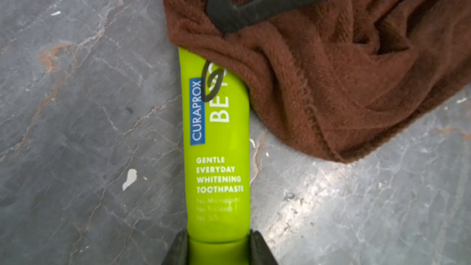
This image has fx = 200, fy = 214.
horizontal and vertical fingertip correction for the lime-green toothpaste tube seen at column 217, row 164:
0 mm left, 33 mm up.
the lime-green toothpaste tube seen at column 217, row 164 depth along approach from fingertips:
11 mm.
